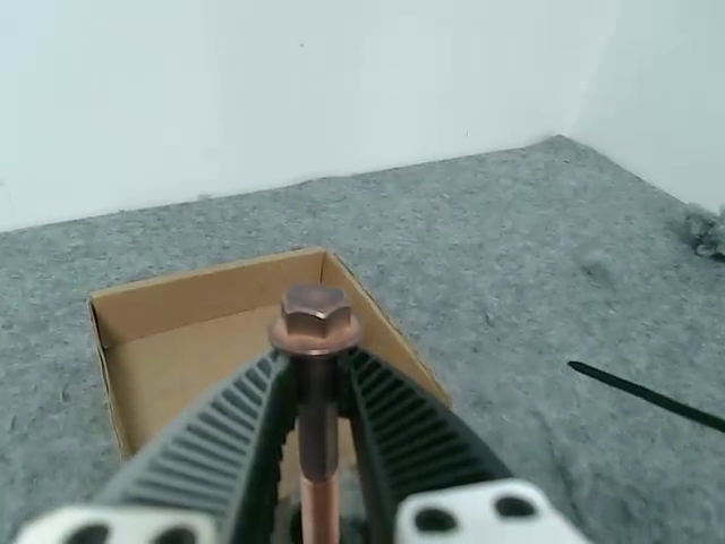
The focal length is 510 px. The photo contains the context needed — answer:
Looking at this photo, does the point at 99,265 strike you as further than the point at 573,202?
No

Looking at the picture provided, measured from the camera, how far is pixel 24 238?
0.42 m

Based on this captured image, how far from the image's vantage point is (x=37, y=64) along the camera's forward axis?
1.282 ft

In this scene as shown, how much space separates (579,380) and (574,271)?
6.48 inches

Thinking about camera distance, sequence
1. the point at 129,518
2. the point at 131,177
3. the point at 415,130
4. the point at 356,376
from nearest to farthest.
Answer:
the point at 129,518, the point at 356,376, the point at 131,177, the point at 415,130

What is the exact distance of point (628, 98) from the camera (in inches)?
26.49

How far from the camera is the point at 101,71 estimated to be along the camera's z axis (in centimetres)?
41.7

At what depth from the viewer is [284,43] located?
0.48 m

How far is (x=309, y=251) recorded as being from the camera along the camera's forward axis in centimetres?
36.5

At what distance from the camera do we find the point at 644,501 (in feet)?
0.84

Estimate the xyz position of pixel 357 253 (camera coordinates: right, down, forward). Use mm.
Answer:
(-4, -22, 439)

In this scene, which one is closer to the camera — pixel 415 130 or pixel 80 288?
pixel 80 288

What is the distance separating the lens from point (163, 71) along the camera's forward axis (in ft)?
1.45

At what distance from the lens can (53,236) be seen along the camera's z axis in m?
0.42

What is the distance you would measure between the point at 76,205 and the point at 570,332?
0.44 metres

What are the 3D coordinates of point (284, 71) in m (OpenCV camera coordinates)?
(-0.075, -0.200, 0.496)

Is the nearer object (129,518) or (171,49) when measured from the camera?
(129,518)

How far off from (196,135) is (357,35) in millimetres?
188

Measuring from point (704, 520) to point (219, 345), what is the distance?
0.29m

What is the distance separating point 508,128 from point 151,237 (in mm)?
481

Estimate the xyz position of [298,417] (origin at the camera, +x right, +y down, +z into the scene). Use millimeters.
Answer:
(-16, 34, 124)

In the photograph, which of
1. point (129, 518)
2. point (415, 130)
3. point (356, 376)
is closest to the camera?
point (129, 518)

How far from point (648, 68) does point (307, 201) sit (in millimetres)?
472
